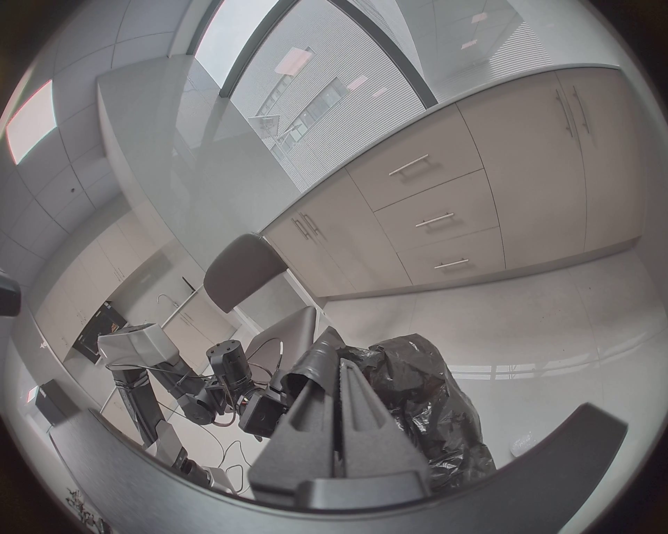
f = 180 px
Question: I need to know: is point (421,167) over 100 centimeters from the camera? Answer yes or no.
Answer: no

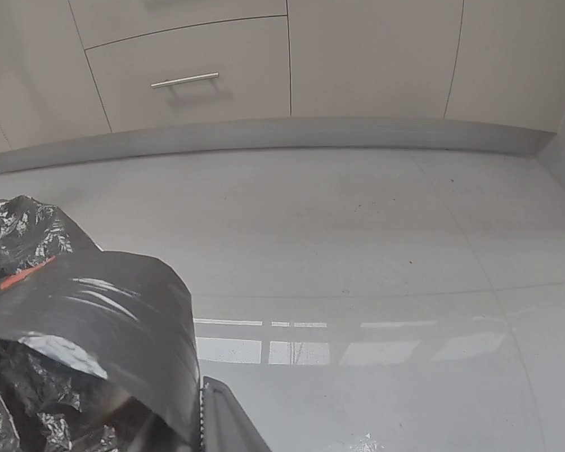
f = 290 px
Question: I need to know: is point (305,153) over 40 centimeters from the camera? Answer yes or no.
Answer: yes

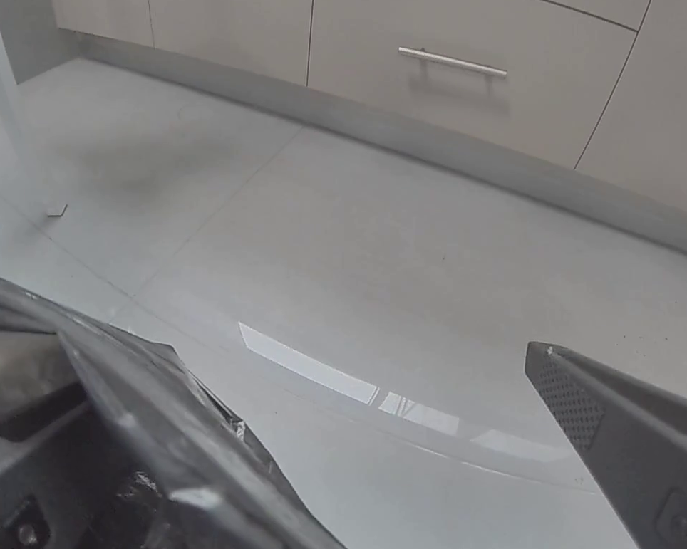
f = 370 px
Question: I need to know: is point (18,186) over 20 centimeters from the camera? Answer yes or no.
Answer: yes

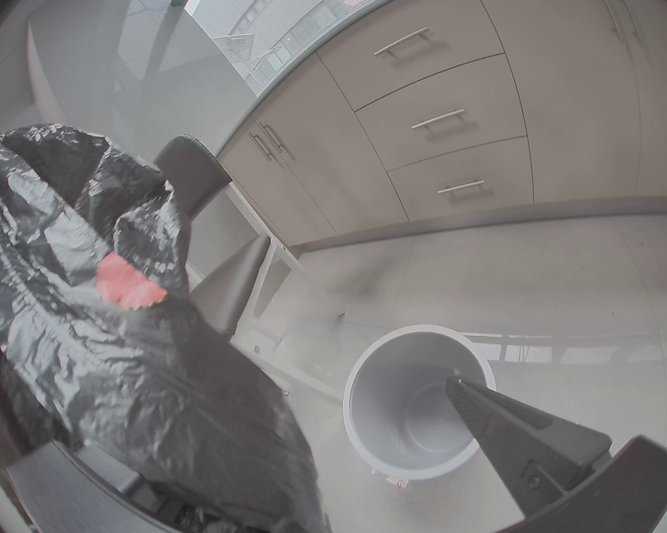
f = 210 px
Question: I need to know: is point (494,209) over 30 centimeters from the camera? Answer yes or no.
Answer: yes

